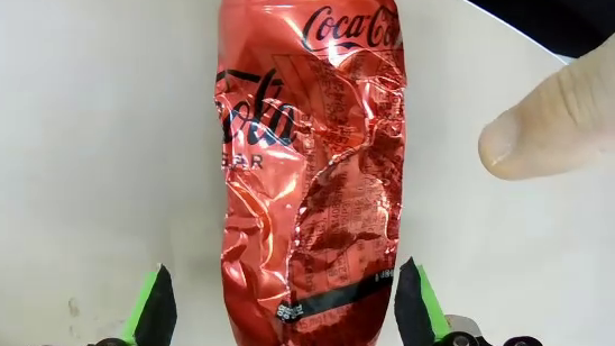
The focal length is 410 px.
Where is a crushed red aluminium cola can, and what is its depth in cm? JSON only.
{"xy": [310, 84], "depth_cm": 10.4}
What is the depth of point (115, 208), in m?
0.15
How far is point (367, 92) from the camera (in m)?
0.10
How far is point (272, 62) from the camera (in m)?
0.10
